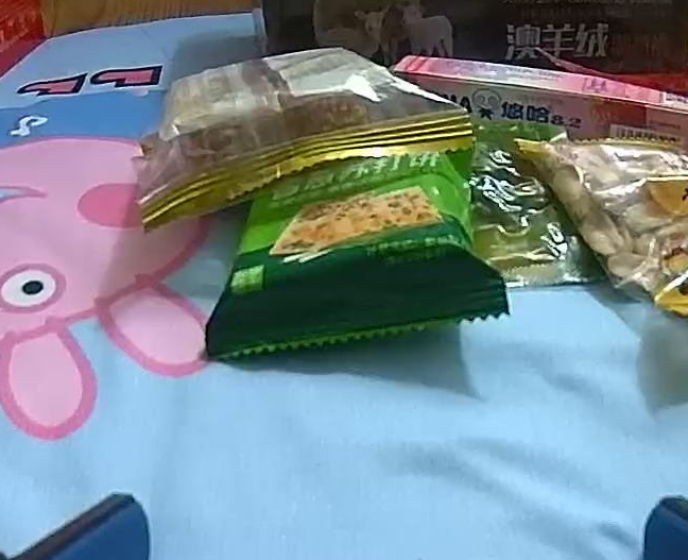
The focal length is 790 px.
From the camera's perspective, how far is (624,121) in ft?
0.868

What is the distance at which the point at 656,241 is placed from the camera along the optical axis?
0.652 feet

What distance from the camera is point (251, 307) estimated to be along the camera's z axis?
0.618 feet

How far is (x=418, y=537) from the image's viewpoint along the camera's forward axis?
0.149 meters

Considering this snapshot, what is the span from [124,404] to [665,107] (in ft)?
0.663

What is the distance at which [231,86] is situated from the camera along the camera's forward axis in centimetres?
22.5

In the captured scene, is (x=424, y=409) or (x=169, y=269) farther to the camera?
(x=169, y=269)

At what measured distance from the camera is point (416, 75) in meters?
0.286

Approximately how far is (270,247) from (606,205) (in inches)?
3.66

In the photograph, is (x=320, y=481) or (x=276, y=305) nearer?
(x=320, y=481)

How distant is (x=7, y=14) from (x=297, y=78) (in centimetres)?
28.4

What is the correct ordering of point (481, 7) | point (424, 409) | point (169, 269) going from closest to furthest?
point (424, 409) < point (169, 269) < point (481, 7)

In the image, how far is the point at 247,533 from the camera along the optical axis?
15.1 cm

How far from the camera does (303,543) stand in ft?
0.488

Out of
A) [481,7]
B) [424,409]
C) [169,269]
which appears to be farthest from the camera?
[481,7]

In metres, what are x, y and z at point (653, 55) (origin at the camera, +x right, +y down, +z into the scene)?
(0.144, -0.108, 0.344)

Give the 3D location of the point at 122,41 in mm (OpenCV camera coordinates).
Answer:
(-131, -139, 438)

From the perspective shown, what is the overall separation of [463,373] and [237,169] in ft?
0.264

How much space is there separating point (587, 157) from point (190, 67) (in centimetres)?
22.4

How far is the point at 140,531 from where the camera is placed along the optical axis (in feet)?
0.459

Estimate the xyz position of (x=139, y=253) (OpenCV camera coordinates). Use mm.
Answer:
(-62, -8, 236)

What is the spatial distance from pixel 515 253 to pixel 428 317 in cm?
4.8

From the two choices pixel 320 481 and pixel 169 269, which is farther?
pixel 169 269
